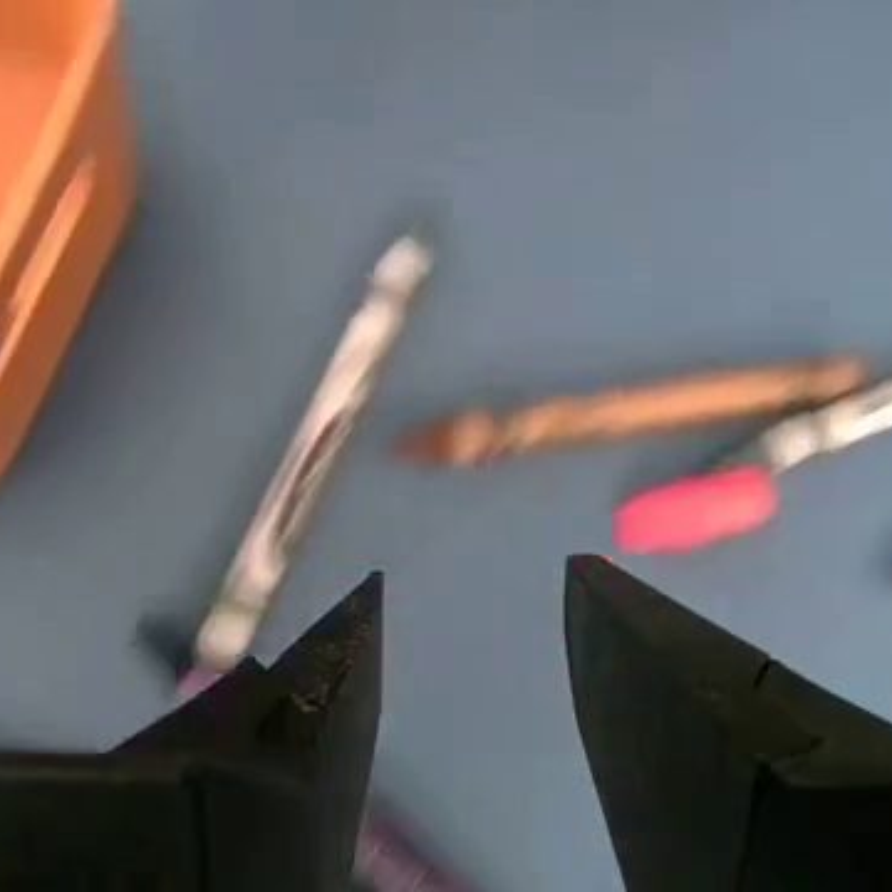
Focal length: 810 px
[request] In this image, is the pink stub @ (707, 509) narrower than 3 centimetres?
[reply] Yes.
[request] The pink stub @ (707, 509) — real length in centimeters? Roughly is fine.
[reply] 3 centimetres.
